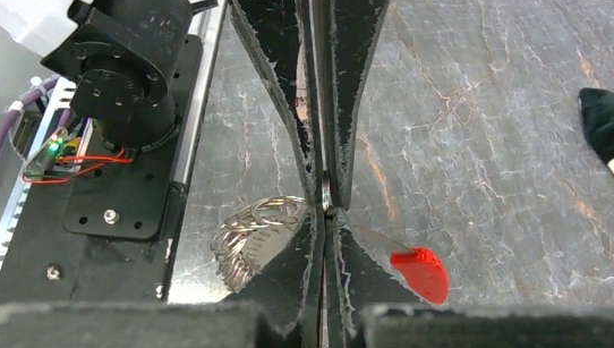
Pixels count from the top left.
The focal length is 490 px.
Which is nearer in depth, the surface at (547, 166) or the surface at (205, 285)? The surface at (205, 285)
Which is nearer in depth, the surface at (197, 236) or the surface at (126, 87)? The surface at (126, 87)
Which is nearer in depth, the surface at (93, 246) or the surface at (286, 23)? The surface at (286, 23)
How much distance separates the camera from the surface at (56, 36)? 27.7 cm
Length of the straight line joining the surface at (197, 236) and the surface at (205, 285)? 3.8 cm
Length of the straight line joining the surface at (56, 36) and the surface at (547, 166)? 39.1 cm
